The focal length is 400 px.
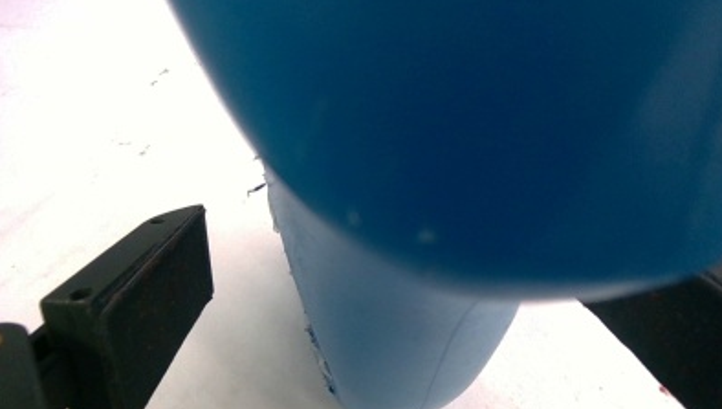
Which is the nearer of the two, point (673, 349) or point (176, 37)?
point (673, 349)

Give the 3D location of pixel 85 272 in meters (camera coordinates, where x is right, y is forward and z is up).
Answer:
(-0.046, 0.066, -0.011)

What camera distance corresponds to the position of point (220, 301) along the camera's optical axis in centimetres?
16.7

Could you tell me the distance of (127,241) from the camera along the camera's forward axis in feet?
0.247

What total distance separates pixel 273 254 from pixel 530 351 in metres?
0.114

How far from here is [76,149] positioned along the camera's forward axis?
206 millimetres

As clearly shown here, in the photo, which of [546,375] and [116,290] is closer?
[116,290]

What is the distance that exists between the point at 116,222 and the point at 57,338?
0.143 meters

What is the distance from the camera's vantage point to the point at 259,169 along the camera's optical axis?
201mm

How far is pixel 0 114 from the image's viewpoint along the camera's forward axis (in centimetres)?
21.8

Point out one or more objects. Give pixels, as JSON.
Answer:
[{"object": "bottle wall", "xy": [398, 343]}]

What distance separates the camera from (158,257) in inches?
2.84

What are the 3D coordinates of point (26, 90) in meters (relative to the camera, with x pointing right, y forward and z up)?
(-0.197, 0.228, 0.067)

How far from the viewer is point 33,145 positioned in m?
0.207

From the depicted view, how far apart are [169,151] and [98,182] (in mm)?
37

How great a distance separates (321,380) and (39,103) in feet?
0.729

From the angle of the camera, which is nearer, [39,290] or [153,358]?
[153,358]

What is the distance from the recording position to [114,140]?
210mm
